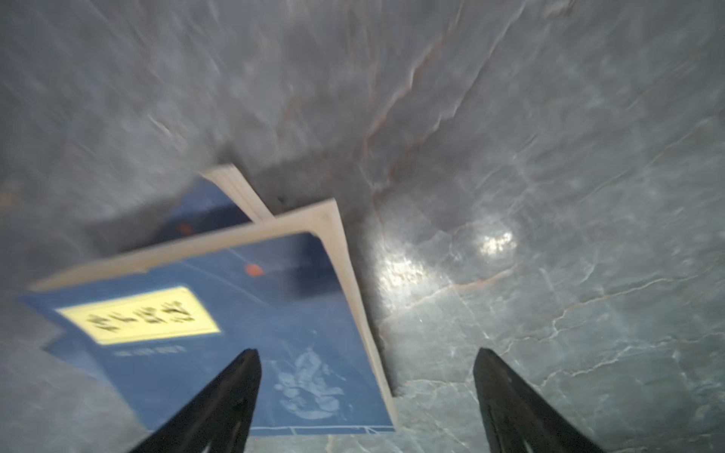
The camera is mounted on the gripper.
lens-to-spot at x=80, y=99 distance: 5.7 in.
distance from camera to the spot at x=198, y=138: 5.4 in.
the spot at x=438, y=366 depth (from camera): 5.9 in.
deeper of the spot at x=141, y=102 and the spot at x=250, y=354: The spot at x=141, y=102.
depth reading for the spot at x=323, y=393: 5.6 in.
